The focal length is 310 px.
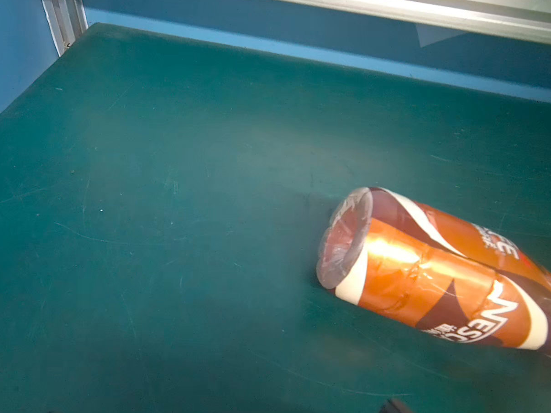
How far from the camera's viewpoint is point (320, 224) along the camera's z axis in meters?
0.227

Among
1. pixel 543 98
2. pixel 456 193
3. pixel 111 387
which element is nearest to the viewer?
pixel 111 387

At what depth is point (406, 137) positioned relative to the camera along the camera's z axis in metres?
0.318

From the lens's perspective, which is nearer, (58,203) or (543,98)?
(58,203)

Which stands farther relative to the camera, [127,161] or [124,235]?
[127,161]

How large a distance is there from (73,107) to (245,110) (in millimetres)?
155

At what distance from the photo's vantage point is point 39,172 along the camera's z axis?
0.654 ft

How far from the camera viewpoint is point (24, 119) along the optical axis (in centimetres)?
23.0

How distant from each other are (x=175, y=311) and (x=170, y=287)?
1.5cm

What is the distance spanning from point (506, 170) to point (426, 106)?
0.092 metres

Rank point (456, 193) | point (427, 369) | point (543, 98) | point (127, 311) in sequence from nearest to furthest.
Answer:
1. point (127, 311)
2. point (427, 369)
3. point (456, 193)
4. point (543, 98)

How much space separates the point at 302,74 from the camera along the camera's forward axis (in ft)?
1.173

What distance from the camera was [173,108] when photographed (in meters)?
0.277

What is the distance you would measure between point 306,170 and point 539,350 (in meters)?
0.165

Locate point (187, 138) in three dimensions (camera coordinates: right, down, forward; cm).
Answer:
(-7.6, -5.3, 25.6)

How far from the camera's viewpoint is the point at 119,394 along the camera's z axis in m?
0.128

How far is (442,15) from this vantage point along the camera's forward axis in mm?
316

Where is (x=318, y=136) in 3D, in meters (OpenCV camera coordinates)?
(0.034, -0.055, 0.292)

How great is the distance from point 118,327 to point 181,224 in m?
0.074

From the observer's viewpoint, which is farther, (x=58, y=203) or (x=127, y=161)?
(x=127, y=161)

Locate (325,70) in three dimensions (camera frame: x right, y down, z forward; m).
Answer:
(0.049, -0.136, 0.371)

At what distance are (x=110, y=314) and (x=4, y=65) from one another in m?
0.287

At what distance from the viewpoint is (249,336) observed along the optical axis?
0.163 m
